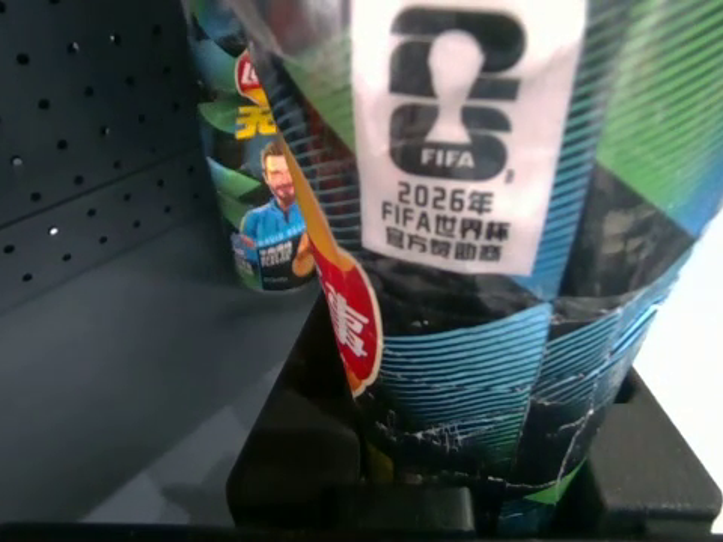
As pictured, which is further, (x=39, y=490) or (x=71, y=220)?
(x=71, y=220)

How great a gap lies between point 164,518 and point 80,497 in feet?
0.142

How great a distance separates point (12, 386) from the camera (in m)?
0.286

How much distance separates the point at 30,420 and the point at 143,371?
0.058 metres

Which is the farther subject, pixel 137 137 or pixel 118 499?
pixel 137 137

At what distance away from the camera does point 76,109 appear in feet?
0.984

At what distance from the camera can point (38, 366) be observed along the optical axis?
0.297 m

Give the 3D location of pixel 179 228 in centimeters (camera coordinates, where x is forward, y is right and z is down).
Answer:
(39.1, -13.8, -3.3)

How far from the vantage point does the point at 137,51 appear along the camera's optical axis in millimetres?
309

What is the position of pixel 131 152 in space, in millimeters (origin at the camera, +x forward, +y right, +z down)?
(338, -150, -78)

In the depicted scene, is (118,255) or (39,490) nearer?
(39,490)

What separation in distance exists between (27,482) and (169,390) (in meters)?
0.075

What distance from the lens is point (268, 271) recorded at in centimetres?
33.3

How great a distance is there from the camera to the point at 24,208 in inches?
12.06

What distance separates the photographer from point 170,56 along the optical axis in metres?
0.327

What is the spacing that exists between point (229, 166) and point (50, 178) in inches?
4.60

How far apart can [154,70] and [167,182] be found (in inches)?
3.12

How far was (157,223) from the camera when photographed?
0.379m

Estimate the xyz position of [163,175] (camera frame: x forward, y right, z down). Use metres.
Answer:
(0.365, -0.140, -0.068)

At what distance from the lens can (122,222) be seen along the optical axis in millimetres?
358

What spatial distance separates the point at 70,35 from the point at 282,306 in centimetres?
19.5
